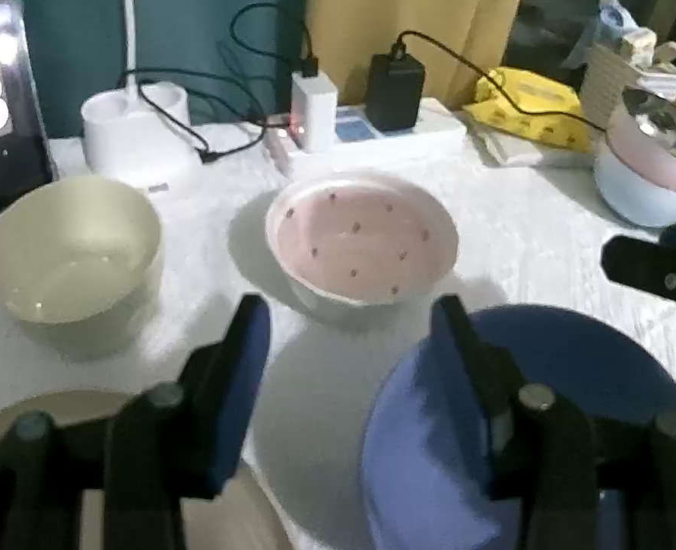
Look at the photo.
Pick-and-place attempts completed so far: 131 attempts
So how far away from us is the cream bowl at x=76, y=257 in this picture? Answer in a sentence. I'd say 297mm.
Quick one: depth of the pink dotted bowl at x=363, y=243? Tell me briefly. Maybe 340mm.
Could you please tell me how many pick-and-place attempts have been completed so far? 131 attempts
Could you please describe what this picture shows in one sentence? A robot's black gripper fingers reach over a white-covered table holding several bowls and plates, with a power strip, plugged-in adapters and a yellow packet at the back.
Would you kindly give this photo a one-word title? Tableware
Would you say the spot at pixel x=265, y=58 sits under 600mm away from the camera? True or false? True.
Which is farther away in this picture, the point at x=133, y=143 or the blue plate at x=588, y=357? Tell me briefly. The point at x=133, y=143, I'd say.
